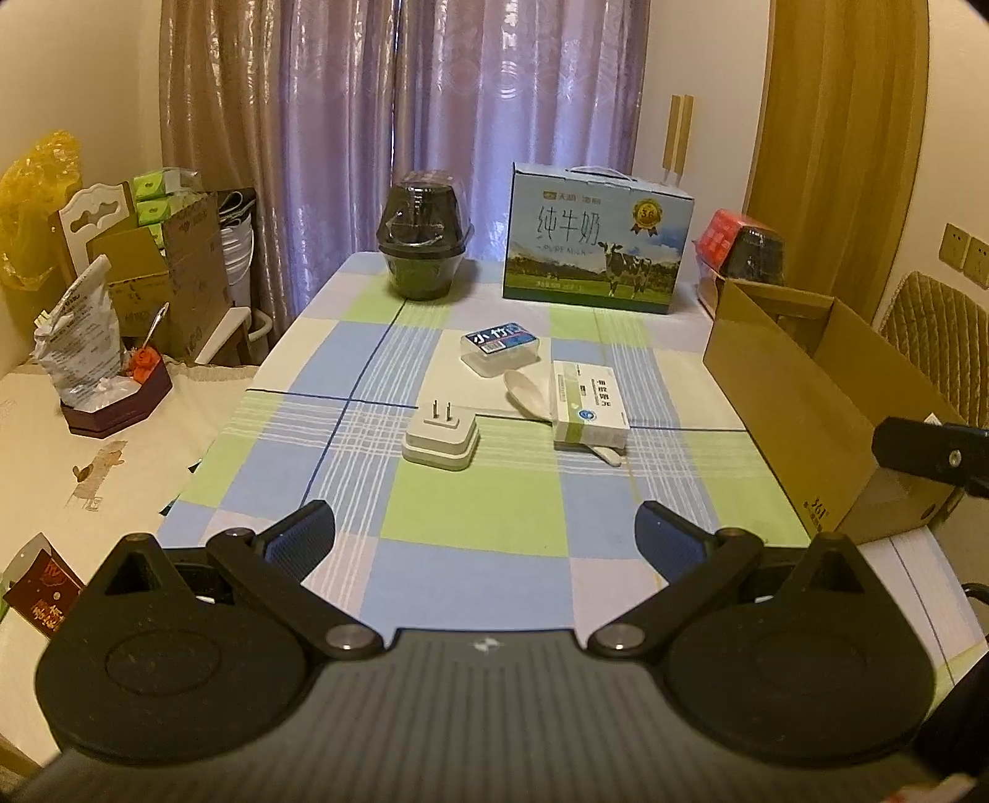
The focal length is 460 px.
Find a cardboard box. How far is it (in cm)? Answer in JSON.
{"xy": [588, 238], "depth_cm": 65.0}
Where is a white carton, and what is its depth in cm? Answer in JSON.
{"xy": [588, 408], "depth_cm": 45.0}
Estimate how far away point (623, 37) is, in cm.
116.2
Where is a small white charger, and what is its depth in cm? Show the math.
Location: (441, 436)
Edge pixels: (410, 424), (475, 448)
Size in the image = sqrt((475 - 410)**2 + (448 - 424)**2) = 69 px
Physical size ~ 6.4 cm
Distance from the camera = focal length * physical size / size in the image = 460 * 6.4 / 69 = 42.7 cm
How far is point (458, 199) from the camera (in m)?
0.632
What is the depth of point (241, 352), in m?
1.438
